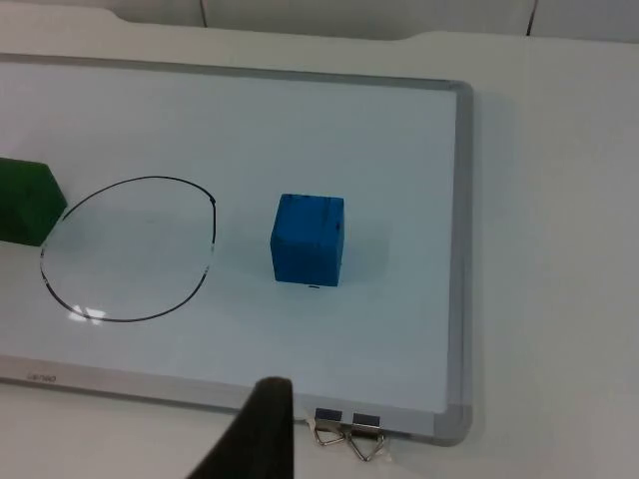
The blue cube at 308,240 has a width of 5.3 centimetres.
The blue cube at 308,240 appears at a camera distance of 43.5 centimetres.
The camera sees the green cube at 27,203 at a depth of 48.9 centimetres.
